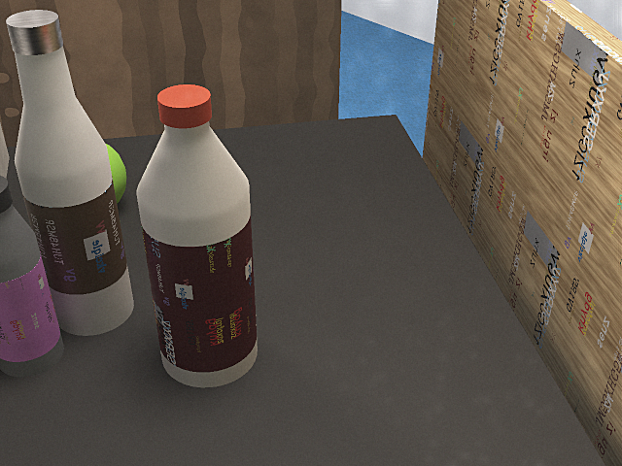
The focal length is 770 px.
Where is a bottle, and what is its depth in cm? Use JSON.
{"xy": [198, 246], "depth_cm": 45.9}
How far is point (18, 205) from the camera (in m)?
0.711
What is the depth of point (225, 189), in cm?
45.4
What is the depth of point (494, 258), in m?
0.729
